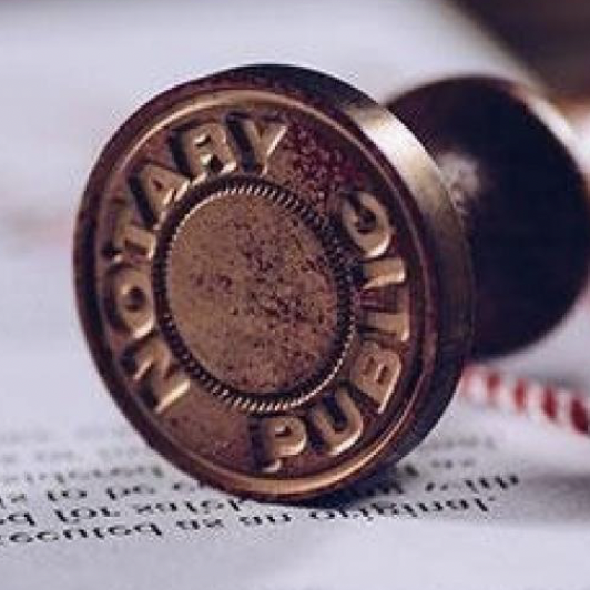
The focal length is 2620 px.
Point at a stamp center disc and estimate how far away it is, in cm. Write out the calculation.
Position in the image: (253, 295)
Edge pixels: (222, 186), (288, 406)
Size in pixels = √((288 - 222)² + (406 - 186)²) = 230 px
True size ≈ 1.3 cm
Distance from the camera = focal length × true size / size in pixels = 2620 × 1.3 / 230 = 14.8 cm
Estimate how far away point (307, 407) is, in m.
0.153
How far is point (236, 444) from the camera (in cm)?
15.5
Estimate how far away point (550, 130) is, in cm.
17.0
